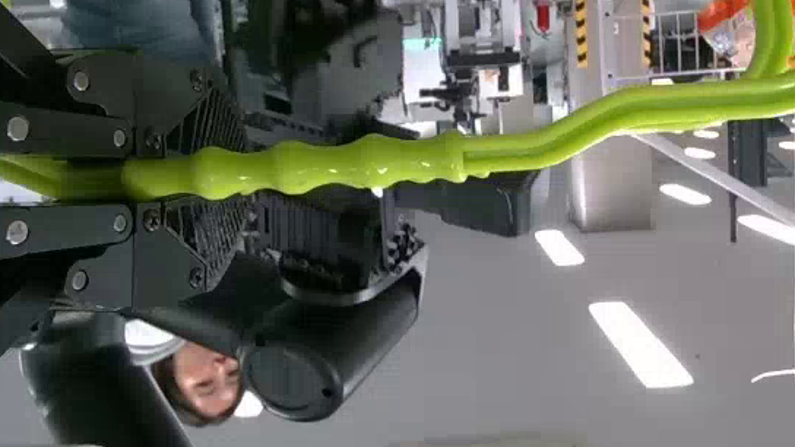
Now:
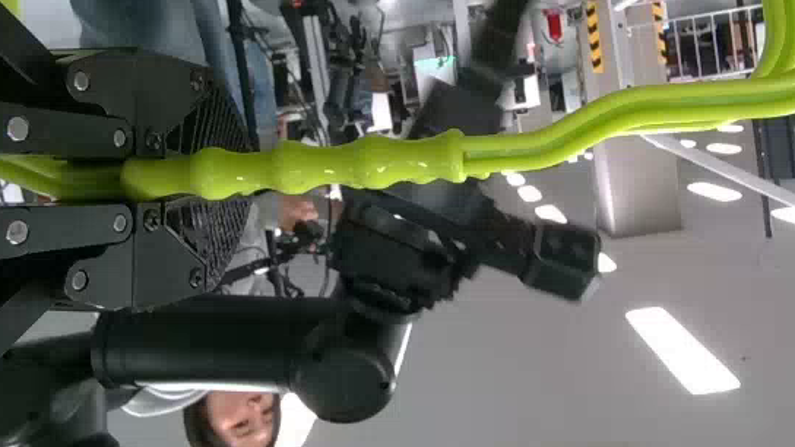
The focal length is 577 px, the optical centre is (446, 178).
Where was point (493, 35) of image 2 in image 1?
moved
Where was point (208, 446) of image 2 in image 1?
[171, 401]
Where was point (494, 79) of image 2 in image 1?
moved
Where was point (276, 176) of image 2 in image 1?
moved
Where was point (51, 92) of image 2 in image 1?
on the gripper
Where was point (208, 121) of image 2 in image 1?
on the gripper
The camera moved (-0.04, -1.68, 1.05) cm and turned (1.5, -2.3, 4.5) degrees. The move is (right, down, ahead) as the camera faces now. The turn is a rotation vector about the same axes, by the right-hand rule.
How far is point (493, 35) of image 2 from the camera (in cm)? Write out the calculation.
Same point in image 1: it moved, so can't triangulate
Depth ≈ 33.3 cm
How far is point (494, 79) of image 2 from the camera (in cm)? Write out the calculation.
Same point in image 1: it moved, so can't triangulate
Depth ≈ 33.5 cm
